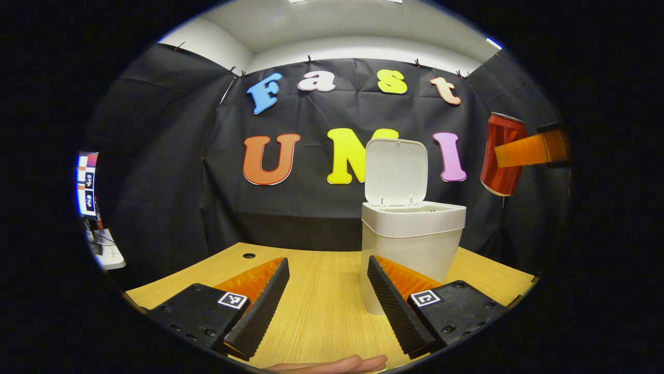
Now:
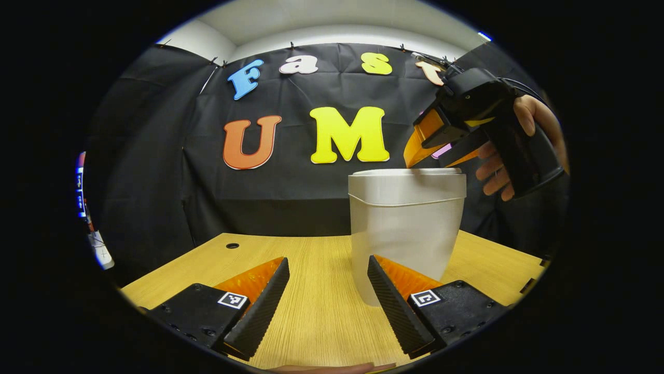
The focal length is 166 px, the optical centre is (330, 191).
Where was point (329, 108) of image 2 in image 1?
[345, 130]
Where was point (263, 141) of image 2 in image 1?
[282, 159]
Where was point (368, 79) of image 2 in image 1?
[383, 99]
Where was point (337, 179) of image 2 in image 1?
[351, 200]
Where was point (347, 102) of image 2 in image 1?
[363, 123]
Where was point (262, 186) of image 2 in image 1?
[280, 202]
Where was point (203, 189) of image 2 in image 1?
[221, 200]
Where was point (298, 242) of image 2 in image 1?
[311, 255]
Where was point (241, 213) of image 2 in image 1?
[259, 226]
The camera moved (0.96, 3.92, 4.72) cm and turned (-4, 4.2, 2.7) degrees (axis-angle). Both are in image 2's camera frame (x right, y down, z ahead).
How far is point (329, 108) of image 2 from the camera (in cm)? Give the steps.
Same point in image 1: (345, 130)
Lens distortion: too large to triangulate
Depth by eye ~ 65.8 cm
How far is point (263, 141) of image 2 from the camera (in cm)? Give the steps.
Same point in image 1: (282, 159)
Lens distortion: too large to triangulate
Depth by eye ~ 64.4 cm
